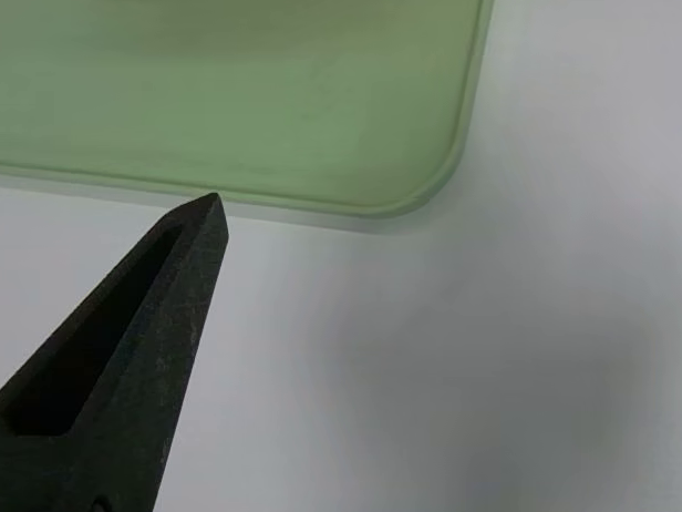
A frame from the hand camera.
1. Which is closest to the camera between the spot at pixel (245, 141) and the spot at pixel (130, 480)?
the spot at pixel (130, 480)
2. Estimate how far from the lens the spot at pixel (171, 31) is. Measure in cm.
about 33.2 cm
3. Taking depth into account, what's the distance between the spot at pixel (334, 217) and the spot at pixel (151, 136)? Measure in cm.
about 9.6 cm
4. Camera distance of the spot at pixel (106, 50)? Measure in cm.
about 34.3 cm
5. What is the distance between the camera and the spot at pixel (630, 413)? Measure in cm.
about 22.2 cm
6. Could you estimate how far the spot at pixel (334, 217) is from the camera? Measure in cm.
about 27.9 cm
